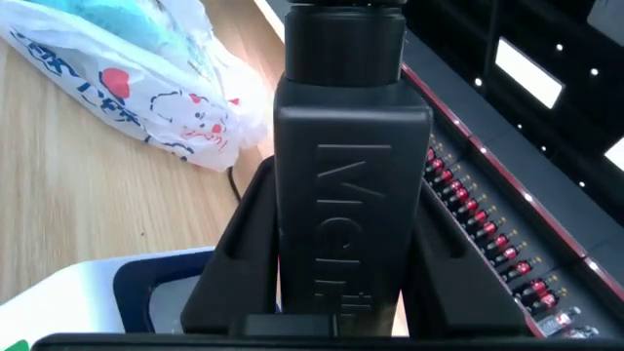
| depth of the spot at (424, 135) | 6.8 cm |
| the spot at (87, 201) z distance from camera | 18.6 cm |
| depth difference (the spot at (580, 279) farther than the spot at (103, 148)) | 139.0 cm |
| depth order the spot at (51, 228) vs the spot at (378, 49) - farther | the spot at (51, 228) |
